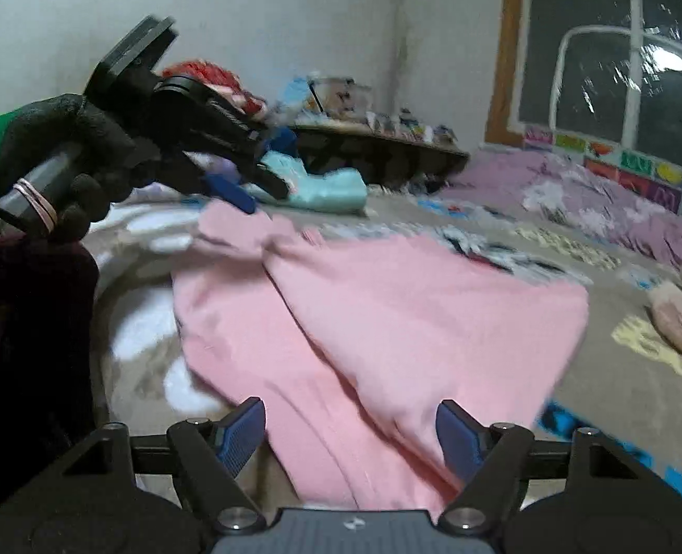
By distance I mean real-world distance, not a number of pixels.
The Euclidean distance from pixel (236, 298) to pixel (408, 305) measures 12 cm.
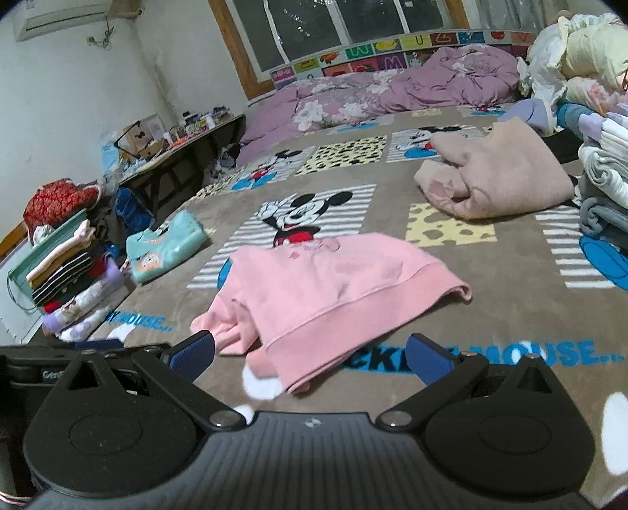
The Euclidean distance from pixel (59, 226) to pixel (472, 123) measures 169 cm.
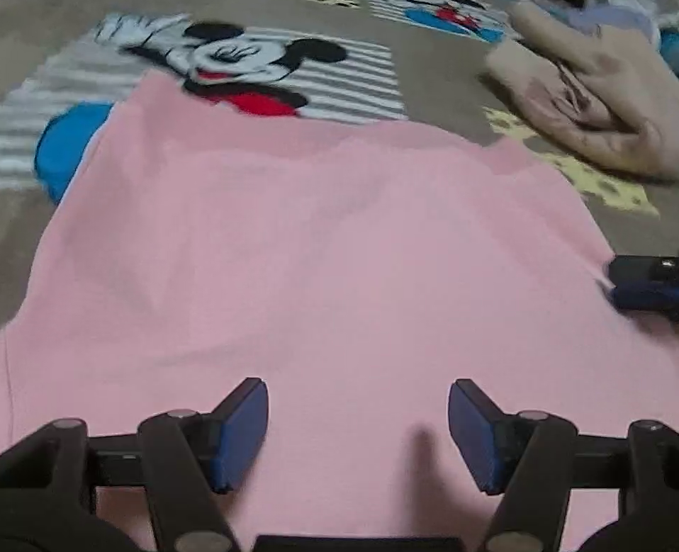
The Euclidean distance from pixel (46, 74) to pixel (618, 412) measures 43 cm.
